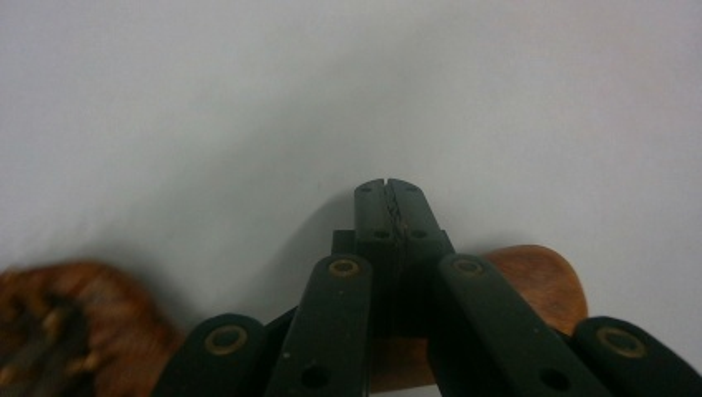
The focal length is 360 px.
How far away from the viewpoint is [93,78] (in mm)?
125

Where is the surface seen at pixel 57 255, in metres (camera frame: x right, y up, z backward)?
(-0.092, -0.018, -0.111)

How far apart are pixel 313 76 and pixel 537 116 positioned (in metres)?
0.078

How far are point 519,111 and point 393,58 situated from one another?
4.7 cm

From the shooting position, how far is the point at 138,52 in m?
0.127

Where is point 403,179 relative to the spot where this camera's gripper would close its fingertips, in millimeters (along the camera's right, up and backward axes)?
(7, 13, -4)

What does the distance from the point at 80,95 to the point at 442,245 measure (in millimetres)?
132

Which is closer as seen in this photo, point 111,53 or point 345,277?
point 345,277

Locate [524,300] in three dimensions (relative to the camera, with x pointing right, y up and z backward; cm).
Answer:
(2.9, -1.7, -6.0)

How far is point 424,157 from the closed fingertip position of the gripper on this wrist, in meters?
0.025

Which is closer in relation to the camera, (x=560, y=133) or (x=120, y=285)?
(x=120, y=285)

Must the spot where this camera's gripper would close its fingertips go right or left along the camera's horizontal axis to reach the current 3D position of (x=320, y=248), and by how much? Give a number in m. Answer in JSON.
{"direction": "left", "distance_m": 0.020}

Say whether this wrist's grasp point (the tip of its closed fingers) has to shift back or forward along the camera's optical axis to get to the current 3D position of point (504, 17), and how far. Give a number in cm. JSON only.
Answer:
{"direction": "forward", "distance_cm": 1.8}

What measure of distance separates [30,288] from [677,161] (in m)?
0.202

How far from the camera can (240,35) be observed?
0.129 m

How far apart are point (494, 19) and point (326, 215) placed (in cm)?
9.5

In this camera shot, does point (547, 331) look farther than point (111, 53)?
No

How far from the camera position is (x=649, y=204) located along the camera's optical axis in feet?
0.379

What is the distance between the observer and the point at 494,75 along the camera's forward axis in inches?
4.94

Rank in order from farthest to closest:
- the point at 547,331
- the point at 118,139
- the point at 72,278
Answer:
1. the point at 118,139
2. the point at 72,278
3. the point at 547,331

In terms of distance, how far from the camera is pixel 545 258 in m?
0.088

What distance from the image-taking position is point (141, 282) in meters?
0.110

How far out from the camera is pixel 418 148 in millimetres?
119

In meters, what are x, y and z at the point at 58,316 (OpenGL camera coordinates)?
(-0.078, -0.032, -0.095)

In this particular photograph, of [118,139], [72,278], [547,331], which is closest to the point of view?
[547,331]

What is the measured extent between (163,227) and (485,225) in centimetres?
10.3

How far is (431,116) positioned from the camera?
12.2 cm
